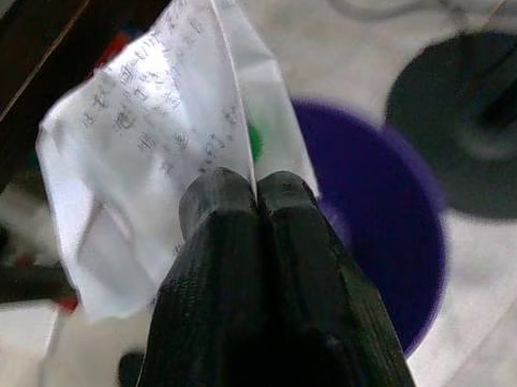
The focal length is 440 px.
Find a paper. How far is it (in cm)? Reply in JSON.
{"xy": [170, 113], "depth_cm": 13.0}
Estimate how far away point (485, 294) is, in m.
0.624
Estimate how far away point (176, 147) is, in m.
0.130
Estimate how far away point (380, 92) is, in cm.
71.4
